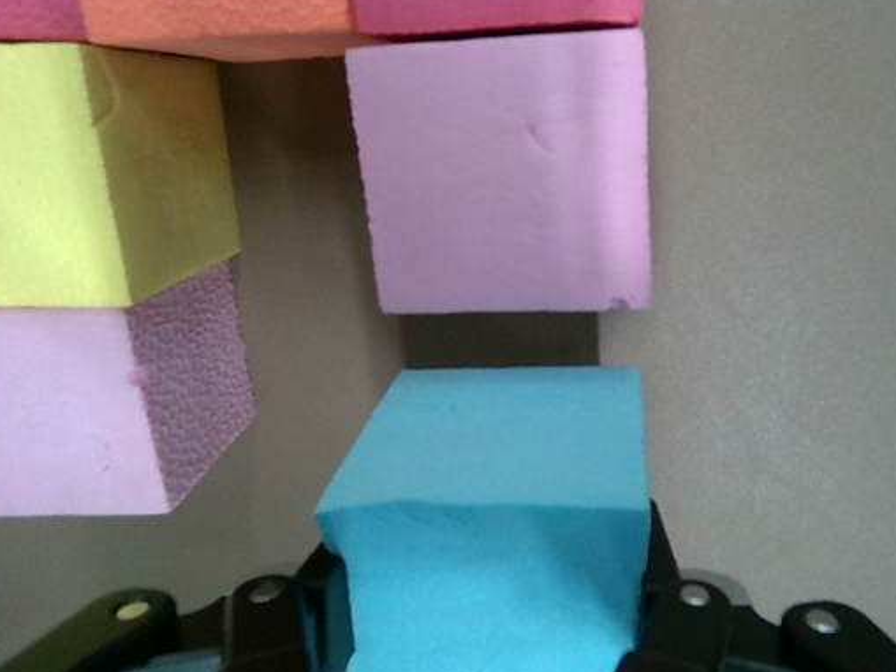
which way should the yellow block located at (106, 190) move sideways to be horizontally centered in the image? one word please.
Right

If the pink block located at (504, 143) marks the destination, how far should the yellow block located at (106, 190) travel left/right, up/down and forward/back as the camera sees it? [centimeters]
Right by 9.1 cm / up by 0.8 cm / back by 0.9 cm

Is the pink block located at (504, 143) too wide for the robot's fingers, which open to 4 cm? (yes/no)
Yes

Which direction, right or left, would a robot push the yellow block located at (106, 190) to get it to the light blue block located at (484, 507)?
Right

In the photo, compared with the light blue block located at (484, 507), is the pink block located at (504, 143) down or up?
Up

